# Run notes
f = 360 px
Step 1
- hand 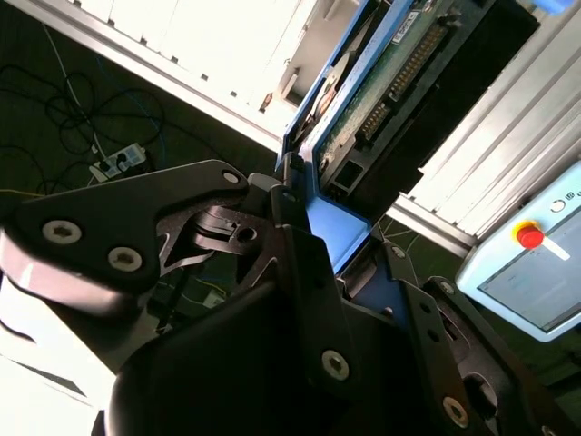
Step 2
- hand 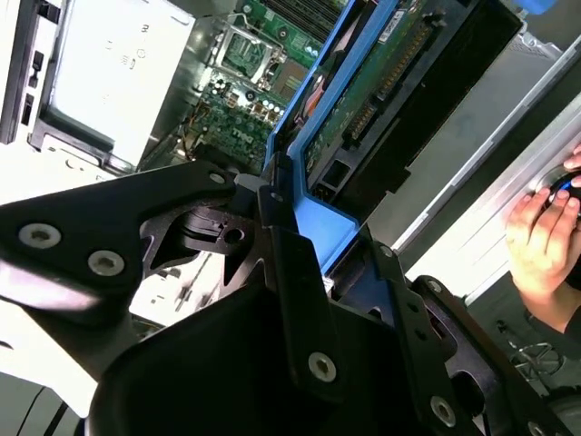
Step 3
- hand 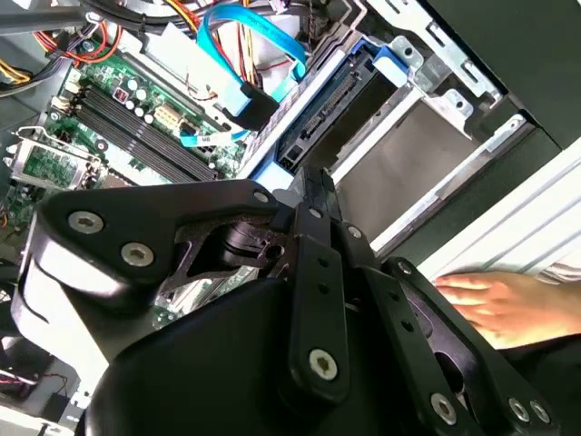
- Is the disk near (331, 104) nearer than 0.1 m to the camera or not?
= Nope.
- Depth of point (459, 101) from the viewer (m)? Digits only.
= 0.166
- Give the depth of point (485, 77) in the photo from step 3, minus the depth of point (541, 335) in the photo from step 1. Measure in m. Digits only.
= -0.424
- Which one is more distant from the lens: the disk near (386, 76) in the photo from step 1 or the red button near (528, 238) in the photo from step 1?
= red button
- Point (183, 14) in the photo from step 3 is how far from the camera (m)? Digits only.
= 0.226
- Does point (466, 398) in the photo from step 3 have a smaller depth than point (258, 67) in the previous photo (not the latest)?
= Yep.
